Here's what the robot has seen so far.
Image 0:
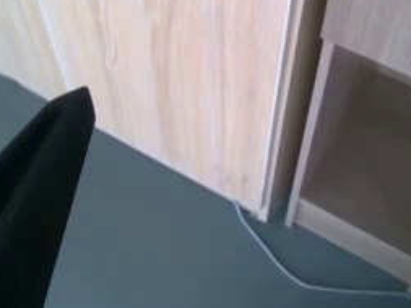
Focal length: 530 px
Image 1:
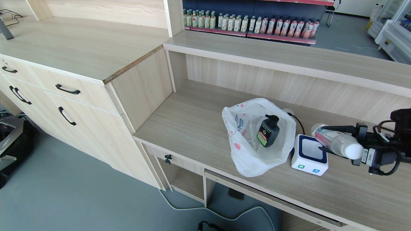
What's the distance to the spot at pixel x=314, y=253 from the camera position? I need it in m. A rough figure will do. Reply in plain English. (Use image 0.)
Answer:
It's 1.01 m away.
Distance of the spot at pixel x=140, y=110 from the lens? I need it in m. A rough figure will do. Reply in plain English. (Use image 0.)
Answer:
Somewhere near 0.91 m.
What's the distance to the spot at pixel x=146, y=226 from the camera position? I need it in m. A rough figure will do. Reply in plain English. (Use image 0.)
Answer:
It's 1.05 m away.
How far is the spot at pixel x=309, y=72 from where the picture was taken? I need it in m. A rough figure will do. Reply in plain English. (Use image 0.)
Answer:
Estimated at 0.71 m.
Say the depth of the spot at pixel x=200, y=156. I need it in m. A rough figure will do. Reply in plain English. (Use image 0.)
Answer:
Maybe 0.92 m.
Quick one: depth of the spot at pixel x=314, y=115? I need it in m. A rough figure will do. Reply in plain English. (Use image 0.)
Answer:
0.73 m from the camera.
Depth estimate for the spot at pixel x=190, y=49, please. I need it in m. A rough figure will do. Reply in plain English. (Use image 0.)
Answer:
Close to 0.72 m.
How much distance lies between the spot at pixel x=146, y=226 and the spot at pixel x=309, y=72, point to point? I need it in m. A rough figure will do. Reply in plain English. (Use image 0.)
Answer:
Around 0.49 m, point to point.
